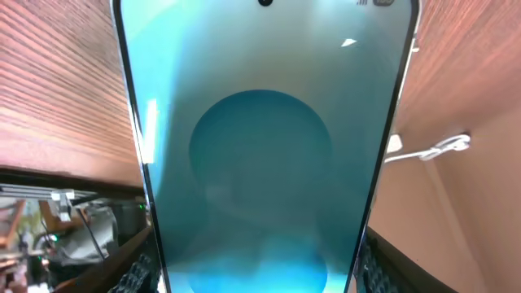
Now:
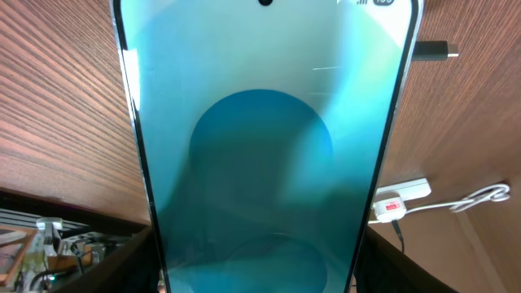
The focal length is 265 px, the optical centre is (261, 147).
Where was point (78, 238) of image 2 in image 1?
[88, 204]
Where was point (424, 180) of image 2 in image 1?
[396, 136]
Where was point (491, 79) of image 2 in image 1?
[452, 55]
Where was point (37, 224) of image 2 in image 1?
[52, 195]
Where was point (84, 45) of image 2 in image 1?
[100, 51]
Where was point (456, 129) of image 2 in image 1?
[424, 94]
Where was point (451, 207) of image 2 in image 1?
[420, 156]
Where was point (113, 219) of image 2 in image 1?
[117, 186]
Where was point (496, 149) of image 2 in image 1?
[458, 108]
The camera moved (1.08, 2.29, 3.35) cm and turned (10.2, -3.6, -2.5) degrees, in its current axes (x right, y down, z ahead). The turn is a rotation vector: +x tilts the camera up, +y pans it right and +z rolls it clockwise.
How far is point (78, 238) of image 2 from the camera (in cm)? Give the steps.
Match in image 1: (88, 204)
Lens distortion: small
Without the rotation = (88, 204) rotated by (-10.2, 3.6, 2.5) degrees = (99, 245)
Shift in x = 99 - 78 = 21 px
Pixels from centre = 99 - 261 = -162 px
Depth = (focal length · move right - pixels from centre · move ahead) / shift = (265 · 1.08 - (-162) · 3.35) / 21 = (286.2 - (-542.7)) / 21 = 828.9 / 21 = 39.5 cm
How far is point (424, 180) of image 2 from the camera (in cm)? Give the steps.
Match in image 1: (396, 136)
Lens distortion: small
Without the rotation = (396, 136) rotated by (-10.2, 3.6, 2.5) degrees = (419, 190)
Shift in y = 190 - 180 = 10 px
Pixels from centre = 190 - 147 = 43 px
Depth = (focal length · move down - pixels from centre · move ahead) / shift = (265 · 2.29 - 43 · 3.35) / 10 = (606.85 - 144.05) / 10 = 462.8 / 10 = 46.3 cm
